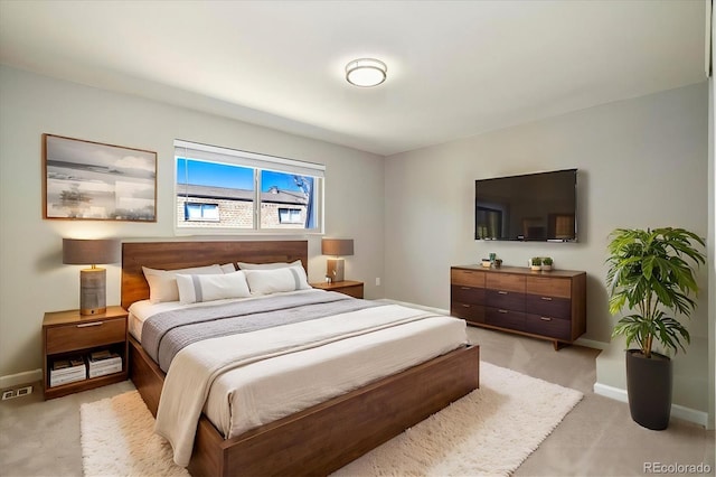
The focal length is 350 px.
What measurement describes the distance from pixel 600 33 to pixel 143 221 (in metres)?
4.09

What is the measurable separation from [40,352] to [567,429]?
13.4ft

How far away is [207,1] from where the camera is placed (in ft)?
6.73

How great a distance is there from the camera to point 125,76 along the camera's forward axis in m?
2.99

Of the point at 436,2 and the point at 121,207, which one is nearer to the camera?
the point at 436,2

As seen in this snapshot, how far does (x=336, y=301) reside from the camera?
3299mm

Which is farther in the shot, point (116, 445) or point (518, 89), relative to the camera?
point (518, 89)

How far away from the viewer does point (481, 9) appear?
6.94ft

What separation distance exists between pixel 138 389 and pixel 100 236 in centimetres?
145

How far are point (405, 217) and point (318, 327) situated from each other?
137 inches

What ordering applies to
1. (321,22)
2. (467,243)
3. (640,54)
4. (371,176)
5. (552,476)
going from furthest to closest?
(371,176)
(467,243)
(640,54)
(321,22)
(552,476)

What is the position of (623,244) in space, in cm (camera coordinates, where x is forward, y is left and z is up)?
(239, -181, -4)

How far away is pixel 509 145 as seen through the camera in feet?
14.6

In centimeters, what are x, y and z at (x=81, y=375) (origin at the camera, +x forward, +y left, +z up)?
(274, 216, -107)

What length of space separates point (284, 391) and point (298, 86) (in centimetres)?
262

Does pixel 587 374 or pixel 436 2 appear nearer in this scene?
pixel 436 2

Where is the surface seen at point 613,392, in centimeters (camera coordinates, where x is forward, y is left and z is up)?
(263, -191, -115)

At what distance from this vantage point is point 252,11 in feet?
7.03

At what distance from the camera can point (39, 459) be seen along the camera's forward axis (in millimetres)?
1909

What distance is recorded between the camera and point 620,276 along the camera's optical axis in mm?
2369

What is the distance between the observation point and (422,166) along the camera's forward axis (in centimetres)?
539

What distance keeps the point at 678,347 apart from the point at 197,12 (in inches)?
173

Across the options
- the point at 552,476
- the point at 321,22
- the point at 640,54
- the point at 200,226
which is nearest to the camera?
the point at 552,476
